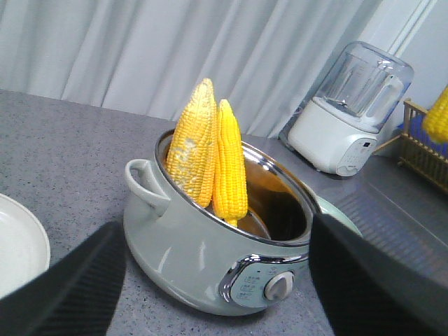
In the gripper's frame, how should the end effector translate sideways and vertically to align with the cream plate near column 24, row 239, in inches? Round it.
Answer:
Left: 8 inches and down: 6 inches.
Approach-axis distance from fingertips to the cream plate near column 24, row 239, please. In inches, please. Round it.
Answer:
8 inches.
